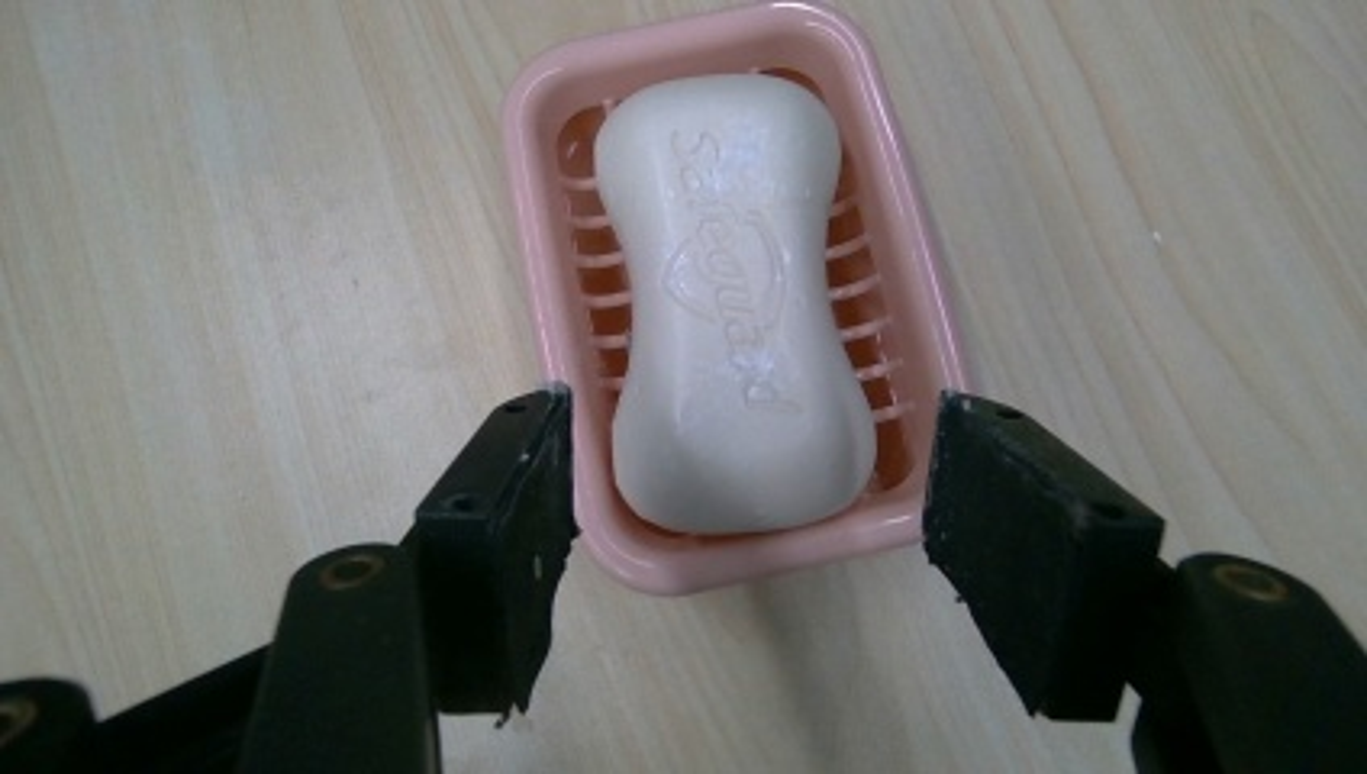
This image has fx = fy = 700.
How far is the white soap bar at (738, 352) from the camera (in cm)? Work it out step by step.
Actual size ≈ 8.8 cm
Opposite edges: (720, 75), (750, 528)
Size in pixels = √((750 - 720)² + (528 - 75)²) = 454 px
Depth = focal length · actual size / size in pixels = 700 · 8.8 / 454 = 13.6 cm
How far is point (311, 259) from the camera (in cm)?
18.0
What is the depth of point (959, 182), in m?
0.180
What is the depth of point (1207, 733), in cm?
5.5
